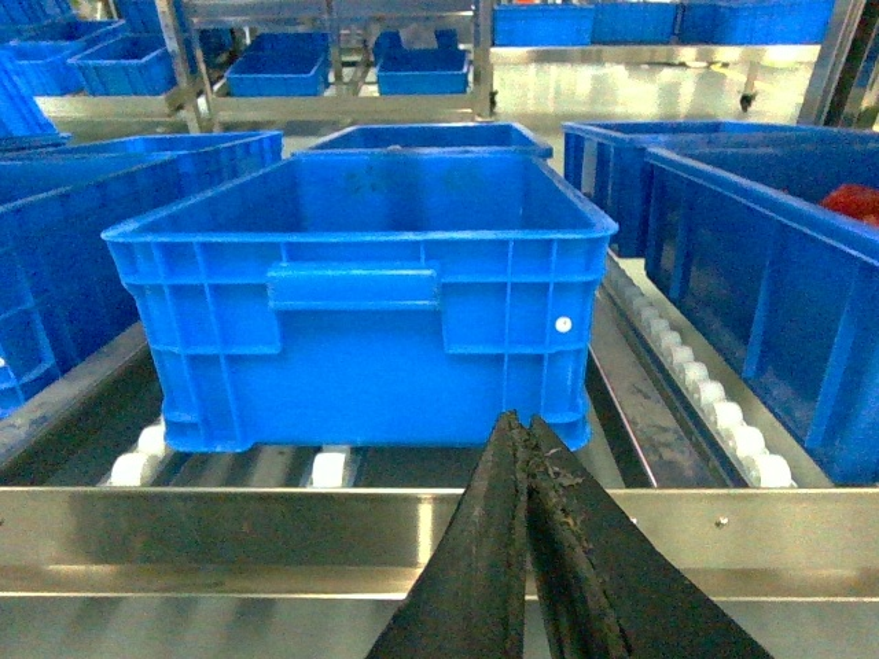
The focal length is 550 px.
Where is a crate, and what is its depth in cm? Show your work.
Pixel: (374, 291)
Edge pixels: (137, 302), (592, 297)
Apparent size = √((592 - 137)² + (302 - 297)²) = 455 px
Physical size ≈ 28.7 cm
Depth = focal length · physical size / apparent size = 550 · 28.7 / 455 = 34.7 cm
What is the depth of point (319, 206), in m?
0.72
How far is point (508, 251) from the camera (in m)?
0.32
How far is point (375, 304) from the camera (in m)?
0.32
